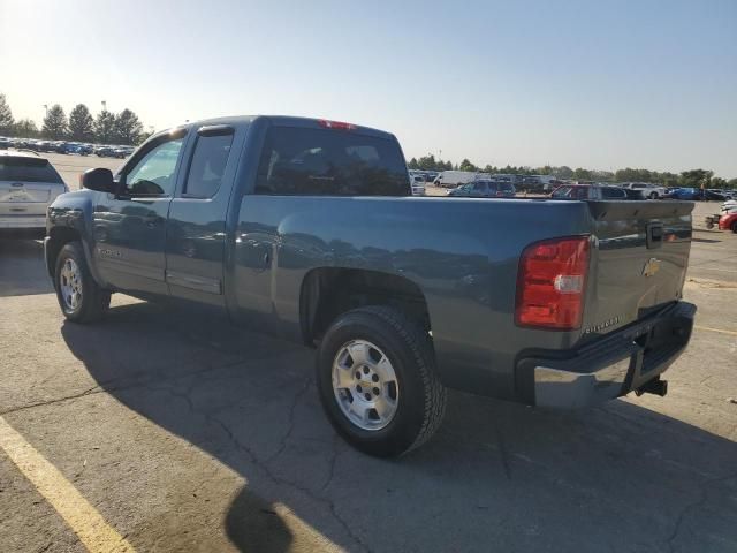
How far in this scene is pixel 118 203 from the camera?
5078 millimetres

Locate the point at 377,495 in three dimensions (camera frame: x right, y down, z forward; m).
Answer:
(0.04, 1.10, 2.96)

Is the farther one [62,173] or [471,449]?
[62,173]

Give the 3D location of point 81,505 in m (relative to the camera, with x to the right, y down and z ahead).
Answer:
(-1.36, 1.08, 2.79)

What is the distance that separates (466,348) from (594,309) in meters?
0.63

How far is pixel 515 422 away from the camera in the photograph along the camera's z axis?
396cm

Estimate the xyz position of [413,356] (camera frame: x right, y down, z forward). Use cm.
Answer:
(24, 42, 306)

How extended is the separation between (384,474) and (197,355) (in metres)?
2.47

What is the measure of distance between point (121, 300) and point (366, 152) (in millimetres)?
3862

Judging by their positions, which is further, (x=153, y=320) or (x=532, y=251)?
(x=153, y=320)

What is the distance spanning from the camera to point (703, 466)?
344 cm

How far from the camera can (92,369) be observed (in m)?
4.60

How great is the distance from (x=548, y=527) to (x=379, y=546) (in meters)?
0.82

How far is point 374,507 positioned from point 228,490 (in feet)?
2.45

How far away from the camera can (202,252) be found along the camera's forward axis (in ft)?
13.8

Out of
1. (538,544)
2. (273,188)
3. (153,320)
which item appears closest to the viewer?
(538,544)

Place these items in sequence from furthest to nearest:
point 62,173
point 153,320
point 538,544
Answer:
point 62,173, point 153,320, point 538,544

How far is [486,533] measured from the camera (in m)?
2.67

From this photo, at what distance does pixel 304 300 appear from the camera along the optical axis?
3707 millimetres

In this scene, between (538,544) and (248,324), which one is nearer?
(538,544)

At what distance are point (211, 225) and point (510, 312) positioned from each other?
90.8 inches

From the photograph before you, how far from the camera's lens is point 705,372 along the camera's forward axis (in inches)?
203

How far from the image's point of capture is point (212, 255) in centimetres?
414
